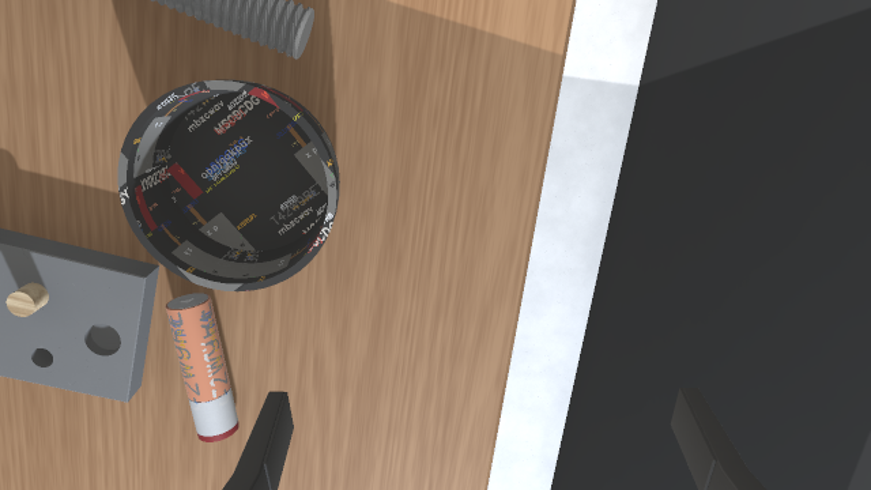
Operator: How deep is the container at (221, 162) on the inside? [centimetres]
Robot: 3 centimetres
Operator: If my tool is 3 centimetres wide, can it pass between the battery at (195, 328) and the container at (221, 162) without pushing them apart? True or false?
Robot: false
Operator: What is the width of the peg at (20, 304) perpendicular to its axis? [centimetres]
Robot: 1 centimetre
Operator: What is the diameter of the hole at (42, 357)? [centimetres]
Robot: 1 centimetre
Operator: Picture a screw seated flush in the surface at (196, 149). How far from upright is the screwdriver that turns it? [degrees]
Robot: 0°
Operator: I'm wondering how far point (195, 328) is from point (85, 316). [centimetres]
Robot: 5 centimetres
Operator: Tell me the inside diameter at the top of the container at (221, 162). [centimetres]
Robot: 7 centimetres
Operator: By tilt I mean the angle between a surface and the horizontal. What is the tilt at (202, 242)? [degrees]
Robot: 81°
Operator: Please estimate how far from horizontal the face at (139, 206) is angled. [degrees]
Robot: 88°
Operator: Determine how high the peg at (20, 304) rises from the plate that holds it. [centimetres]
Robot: 1 centimetre
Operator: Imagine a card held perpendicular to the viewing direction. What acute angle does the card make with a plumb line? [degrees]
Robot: 72°
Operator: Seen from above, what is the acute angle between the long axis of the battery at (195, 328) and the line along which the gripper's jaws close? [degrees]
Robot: 85°
